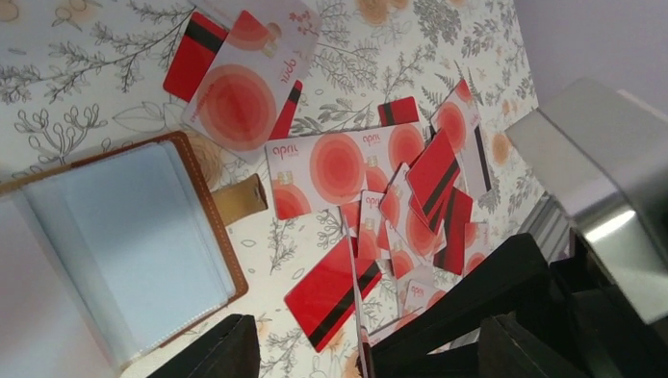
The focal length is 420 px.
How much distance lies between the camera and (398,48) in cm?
37.5

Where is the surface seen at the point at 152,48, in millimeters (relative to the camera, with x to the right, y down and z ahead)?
(-99, -77, 233)

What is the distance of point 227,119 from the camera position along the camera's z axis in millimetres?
260

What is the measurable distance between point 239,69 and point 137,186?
0.097 meters

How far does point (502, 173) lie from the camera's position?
0.500 metres

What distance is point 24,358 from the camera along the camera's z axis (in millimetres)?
169

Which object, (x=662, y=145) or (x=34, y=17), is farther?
(x=34, y=17)

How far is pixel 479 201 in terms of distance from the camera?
0.462 meters

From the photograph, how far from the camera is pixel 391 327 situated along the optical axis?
35.2 centimetres

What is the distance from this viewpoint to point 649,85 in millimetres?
529

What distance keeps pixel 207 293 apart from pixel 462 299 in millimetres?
150

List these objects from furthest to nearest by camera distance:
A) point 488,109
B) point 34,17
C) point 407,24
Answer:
point 488,109, point 407,24, point 34,17

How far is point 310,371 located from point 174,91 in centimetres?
20.6

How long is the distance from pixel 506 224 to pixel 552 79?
264mm

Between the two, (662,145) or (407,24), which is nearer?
(662,145)

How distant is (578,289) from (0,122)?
24.3 cm

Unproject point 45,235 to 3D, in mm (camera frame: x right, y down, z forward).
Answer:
(-124, 20, 188)

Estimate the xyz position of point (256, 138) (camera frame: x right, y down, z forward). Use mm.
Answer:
(-49, -32, 274)

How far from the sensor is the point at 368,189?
1.106 ft

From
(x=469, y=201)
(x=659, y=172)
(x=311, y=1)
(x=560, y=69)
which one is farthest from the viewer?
(x=560, y=69)

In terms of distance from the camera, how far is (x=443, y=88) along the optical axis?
421 mm

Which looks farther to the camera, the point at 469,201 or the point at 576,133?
the point at 469,201

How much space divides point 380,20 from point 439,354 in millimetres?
291
